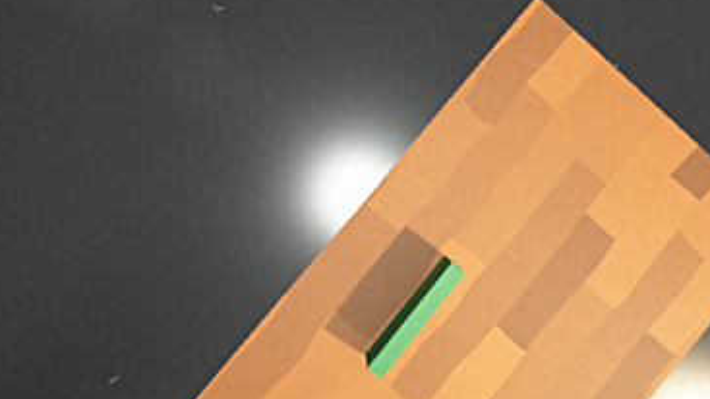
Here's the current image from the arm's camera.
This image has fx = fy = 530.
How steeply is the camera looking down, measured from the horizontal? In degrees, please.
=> 85°
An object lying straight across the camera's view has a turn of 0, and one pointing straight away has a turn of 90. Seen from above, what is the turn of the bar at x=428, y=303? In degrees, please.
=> 51°
